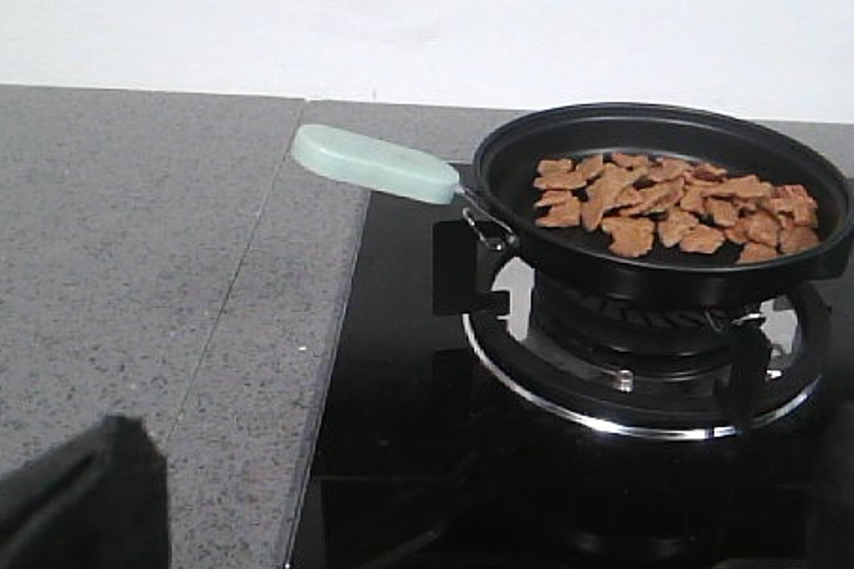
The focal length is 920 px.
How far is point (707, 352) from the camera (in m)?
0.412
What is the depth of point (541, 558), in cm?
33.8
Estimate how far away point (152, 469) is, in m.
0.092
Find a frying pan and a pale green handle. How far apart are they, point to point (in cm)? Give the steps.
Frying pan: pixel (669, 276), depth ≈ 34.4 cm
Pale green handle: pixel (350, 157), depth ≈ 34.4 cm
Difference in the image plane ≈ 12.7 cm
Depth difference = 34.4 - 34.4 = 0.0 cm
Total distance = √(difference in the image plane² + depth difference²) = √(12.7² + 0.0²) = 12.7 cm
